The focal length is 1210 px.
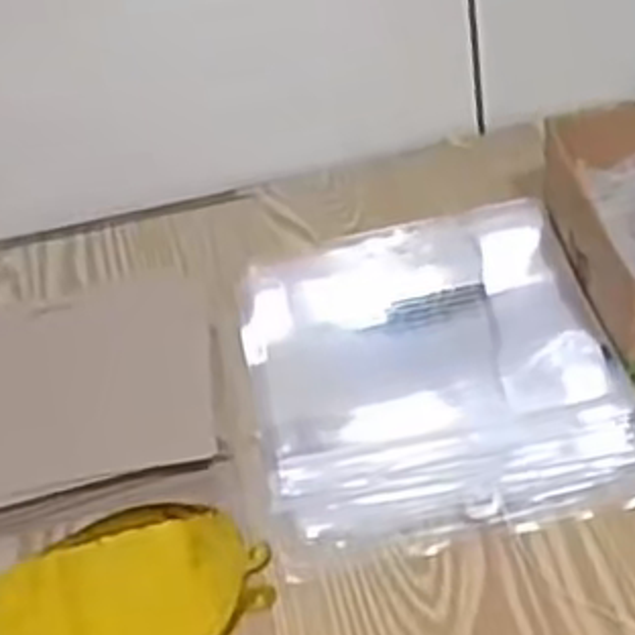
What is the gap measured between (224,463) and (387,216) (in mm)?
257

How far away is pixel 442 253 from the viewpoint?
0.80m

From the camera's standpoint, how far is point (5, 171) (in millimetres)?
930

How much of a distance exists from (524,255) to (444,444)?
0.558 feet

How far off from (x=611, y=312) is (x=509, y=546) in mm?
166

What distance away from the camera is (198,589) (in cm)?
61.0

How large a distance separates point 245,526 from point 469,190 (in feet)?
1.10

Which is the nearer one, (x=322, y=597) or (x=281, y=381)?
(x=322, y=597)

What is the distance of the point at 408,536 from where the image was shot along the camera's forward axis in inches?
24.70

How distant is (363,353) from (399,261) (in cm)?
9.1

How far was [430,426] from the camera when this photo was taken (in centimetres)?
68.2

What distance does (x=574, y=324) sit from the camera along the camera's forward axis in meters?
0.72

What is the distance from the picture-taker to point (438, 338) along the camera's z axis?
74.1 cm

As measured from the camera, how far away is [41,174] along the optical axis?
944mm

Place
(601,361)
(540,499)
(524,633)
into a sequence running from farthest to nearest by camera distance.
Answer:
(601,361)
(540,499)
(524,633)

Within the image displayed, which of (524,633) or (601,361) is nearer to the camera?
(524,633)

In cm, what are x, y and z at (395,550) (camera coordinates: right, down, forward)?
(4.1, 12.0, 61.9)

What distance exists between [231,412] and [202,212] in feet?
0.79

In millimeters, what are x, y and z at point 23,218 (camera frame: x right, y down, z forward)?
(-223, -75, 947)

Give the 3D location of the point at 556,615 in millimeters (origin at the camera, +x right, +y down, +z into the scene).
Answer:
(114, 142, 568)

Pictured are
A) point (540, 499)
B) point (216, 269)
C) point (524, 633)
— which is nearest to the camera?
point (524, 633)

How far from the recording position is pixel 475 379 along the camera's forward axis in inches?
27.81

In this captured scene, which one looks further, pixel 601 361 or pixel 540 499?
pixel 601 361
